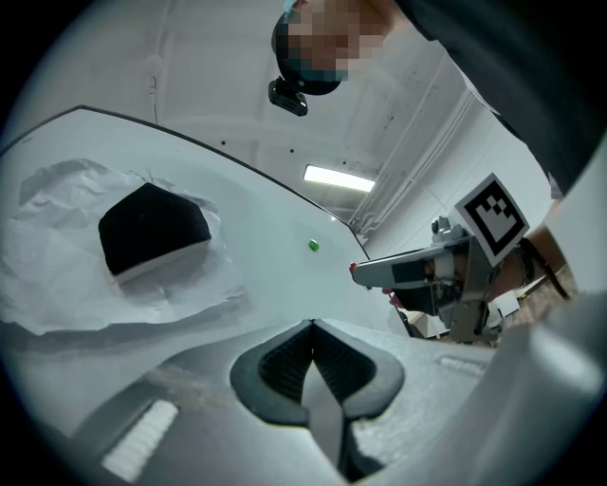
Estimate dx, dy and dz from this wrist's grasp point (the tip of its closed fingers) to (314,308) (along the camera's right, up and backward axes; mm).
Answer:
(4, -51, -115)

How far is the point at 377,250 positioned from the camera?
3325 mm

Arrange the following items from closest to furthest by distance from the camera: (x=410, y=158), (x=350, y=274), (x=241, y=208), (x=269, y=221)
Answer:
1. (x=241, y=208)
2. (x=269, y=221)
3. (x=350, y=274)
4. (x=410, y=158)

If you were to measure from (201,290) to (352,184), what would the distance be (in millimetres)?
2202

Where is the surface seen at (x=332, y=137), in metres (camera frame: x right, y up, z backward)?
(0.433, 1.860, -2.071)

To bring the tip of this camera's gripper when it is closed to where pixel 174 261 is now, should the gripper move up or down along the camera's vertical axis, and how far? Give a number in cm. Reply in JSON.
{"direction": "up", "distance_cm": 3.7}

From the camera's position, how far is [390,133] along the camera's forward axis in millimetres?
2202

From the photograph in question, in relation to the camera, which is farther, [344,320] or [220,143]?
[220,143]

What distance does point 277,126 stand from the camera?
172.6 cm

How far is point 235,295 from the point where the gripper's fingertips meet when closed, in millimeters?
86

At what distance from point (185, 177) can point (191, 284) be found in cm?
20.2

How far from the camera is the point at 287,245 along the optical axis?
288 mm

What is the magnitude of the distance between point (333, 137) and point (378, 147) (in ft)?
3.559

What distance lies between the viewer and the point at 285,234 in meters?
0.303

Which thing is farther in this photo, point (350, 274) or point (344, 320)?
point (350, 274)

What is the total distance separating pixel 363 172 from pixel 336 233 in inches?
114.60

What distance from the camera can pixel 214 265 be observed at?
15.3 centimetres

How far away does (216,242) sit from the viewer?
171 mm

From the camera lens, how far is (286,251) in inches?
10.74

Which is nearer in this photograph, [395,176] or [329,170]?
[329,170]

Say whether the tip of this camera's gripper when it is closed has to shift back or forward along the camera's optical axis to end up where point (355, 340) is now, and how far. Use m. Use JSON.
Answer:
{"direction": "back", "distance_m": 0.039}

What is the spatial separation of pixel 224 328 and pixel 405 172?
350.5 cm

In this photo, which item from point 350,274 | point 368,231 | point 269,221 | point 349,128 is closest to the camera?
point 269,221

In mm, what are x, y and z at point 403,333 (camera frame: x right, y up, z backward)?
(366, -332, -432)

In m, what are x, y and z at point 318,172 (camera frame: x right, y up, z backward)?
(0.140, 0.922, -1.661)

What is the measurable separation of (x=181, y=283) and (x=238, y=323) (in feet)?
0.238

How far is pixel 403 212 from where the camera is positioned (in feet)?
8.928
